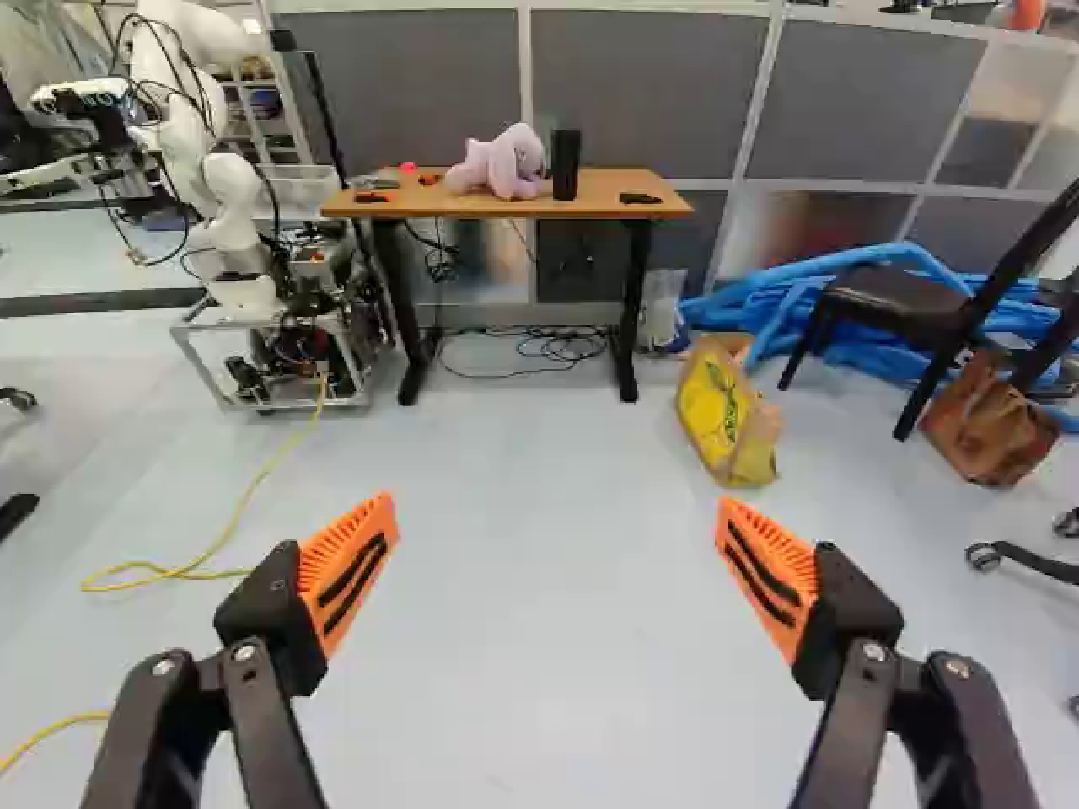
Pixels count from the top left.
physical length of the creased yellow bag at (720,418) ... 0.52 m
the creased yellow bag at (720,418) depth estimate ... 1.31 m
